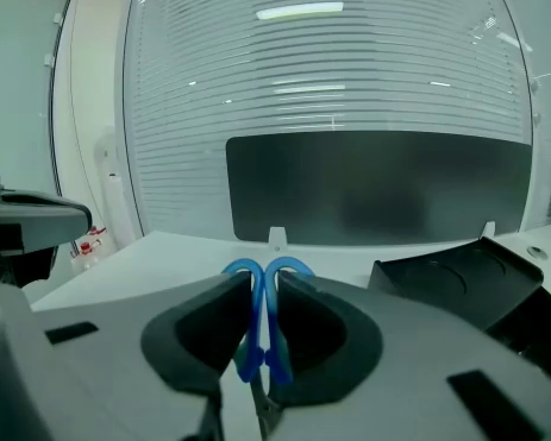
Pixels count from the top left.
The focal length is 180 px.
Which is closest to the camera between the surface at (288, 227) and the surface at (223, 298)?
Pretty sure it's the surface at (223, 298).
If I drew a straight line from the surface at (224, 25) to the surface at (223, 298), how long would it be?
~540 millimetres
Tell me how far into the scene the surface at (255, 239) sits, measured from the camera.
Approximately 423 millimetres.
